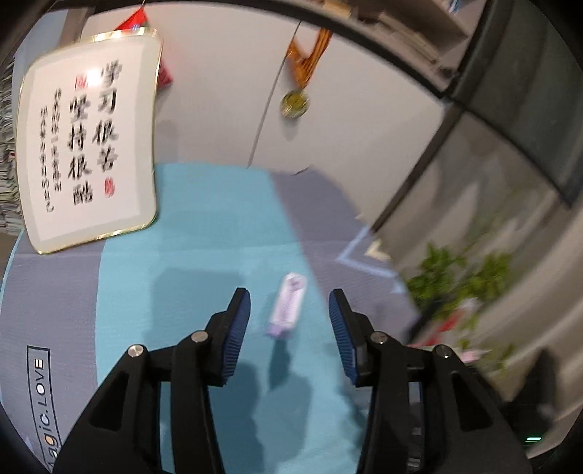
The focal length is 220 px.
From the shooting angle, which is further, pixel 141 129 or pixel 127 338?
pixel 141 129

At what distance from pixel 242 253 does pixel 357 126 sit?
485 mm

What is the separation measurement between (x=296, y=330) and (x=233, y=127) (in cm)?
46.8

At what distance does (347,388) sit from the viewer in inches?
7.36

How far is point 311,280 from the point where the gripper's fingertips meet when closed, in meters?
0.142

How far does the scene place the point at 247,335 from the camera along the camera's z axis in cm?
19.7

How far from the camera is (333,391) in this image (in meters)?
0.182

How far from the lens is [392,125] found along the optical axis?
21.46 inches

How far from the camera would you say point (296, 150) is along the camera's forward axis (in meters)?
0.563

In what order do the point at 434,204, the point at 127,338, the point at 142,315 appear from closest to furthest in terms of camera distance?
the point at 127,338
the point at 142,315
the point at 434,204

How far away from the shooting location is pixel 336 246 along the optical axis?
0.326 m

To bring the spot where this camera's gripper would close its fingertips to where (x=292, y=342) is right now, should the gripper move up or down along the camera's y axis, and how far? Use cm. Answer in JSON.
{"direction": "down", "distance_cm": 6.9}

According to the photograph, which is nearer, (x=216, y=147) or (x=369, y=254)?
(x=369, y=254)

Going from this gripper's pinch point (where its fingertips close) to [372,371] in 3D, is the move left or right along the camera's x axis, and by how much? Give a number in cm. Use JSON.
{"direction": "right", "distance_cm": 2.8}

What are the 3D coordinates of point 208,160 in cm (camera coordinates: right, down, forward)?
(-21.7, -20.1, 52.5)

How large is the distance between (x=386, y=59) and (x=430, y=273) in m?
0.565

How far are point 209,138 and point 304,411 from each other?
0.557 meters

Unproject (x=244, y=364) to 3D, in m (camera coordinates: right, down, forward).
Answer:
(-0.044, 0.114, 0.177)

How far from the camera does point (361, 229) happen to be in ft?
1.241

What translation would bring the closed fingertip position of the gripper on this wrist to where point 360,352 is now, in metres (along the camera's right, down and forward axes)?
(0.025, 0.006, -0.060)

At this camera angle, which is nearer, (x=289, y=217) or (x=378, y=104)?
(x=289, y=217)

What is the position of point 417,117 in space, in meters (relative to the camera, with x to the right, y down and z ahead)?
(0.381, -0.368, 0.531)

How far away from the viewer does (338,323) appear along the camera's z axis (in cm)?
9.5

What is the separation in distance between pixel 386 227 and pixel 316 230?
67.5cm

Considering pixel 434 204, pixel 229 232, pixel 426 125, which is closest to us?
pixel 229 232

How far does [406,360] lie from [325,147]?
0.590 meters

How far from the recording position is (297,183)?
0.414 m
